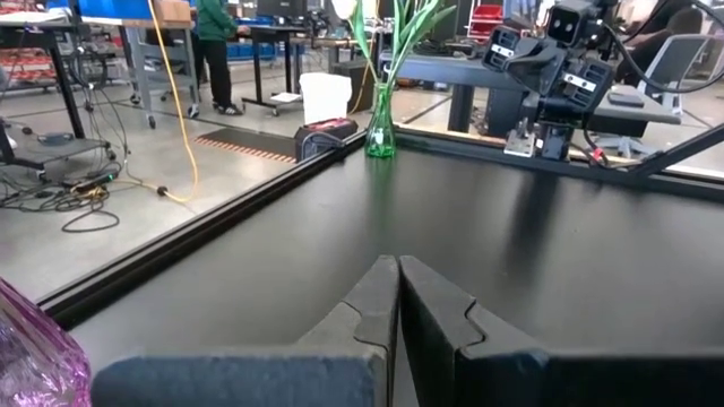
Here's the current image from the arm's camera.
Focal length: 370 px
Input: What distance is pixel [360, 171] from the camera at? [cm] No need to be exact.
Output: Somewhere near 63 cm.
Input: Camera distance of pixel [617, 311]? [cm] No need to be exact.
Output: Depth: 34 cm.
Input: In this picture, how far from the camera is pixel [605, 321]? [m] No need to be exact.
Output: Close to 0.33 m.
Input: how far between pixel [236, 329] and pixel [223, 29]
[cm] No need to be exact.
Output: It's about 425 cm.
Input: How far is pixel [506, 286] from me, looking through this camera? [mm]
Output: Estimated at 368 mm.
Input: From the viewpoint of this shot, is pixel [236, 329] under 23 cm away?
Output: nope
